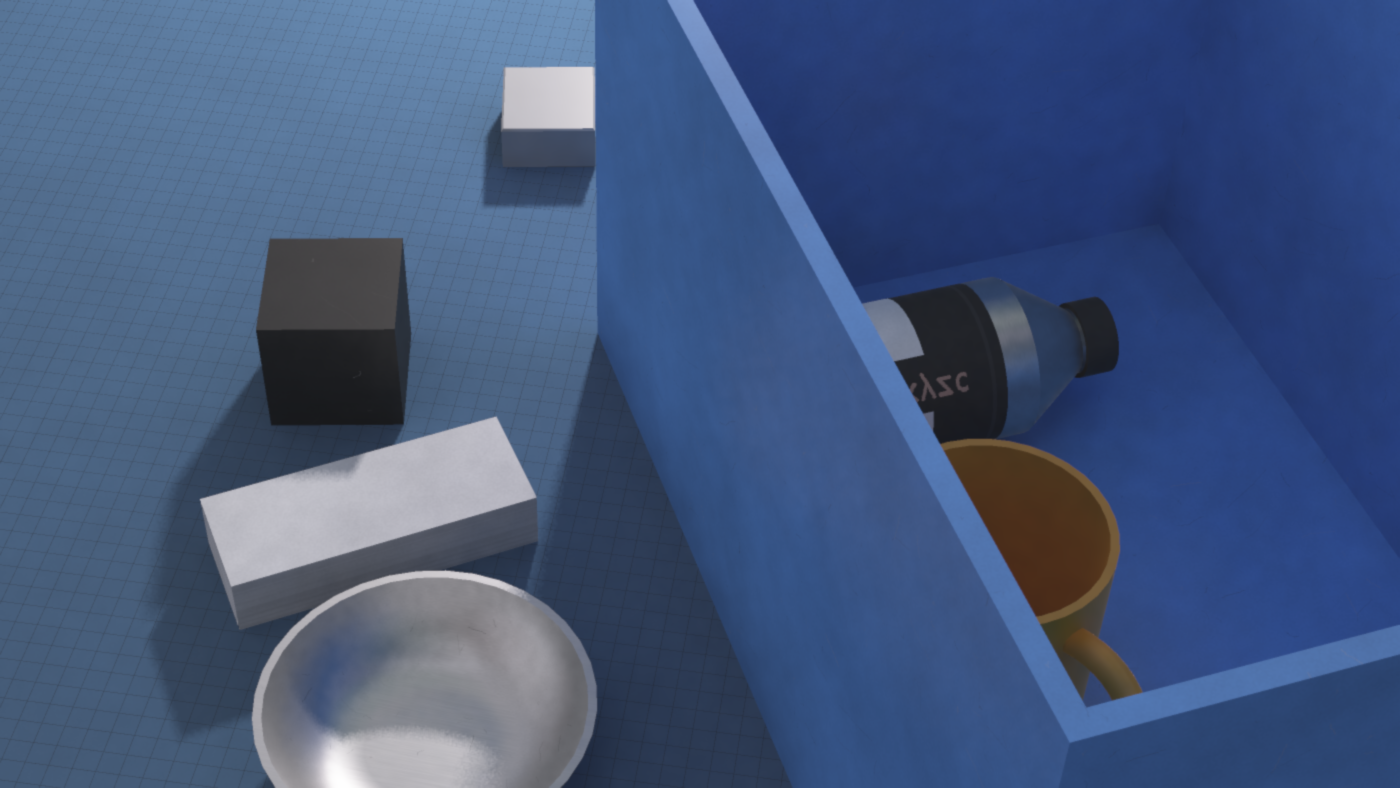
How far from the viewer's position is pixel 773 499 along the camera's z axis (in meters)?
0.697

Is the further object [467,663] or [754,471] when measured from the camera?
[467,663]

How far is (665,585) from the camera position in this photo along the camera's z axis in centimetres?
81.2

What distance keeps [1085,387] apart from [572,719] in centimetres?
26.8

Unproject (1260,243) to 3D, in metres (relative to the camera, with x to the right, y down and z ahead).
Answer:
(0.223, -0.060, 0.877)

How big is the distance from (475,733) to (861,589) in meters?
0.190

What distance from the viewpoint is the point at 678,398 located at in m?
0.792

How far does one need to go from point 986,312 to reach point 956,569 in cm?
29.2

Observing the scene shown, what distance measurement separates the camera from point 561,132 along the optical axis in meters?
0.964

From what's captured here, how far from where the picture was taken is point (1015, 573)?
0.781 m

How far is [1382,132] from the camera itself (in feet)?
2.554

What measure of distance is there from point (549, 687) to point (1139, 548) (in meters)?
0.231

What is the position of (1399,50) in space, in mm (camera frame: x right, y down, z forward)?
(241, -118, 758)

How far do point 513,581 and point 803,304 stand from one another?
0.232 metres

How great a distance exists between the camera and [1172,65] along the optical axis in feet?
2.932

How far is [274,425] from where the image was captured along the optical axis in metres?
0.863

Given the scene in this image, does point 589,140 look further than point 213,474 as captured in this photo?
Yes

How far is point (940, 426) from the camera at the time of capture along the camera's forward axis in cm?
82.1

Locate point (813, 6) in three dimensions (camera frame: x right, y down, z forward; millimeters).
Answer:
(42, -143, 812)

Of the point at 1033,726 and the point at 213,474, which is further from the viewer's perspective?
the point at 213,474

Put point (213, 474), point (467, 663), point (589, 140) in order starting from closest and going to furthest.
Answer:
point (467, 663), point (213, 474), point (589, 140)

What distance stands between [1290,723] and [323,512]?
15.44 inches

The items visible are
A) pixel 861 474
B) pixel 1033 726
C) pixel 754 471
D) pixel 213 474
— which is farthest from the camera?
pixel 213 474
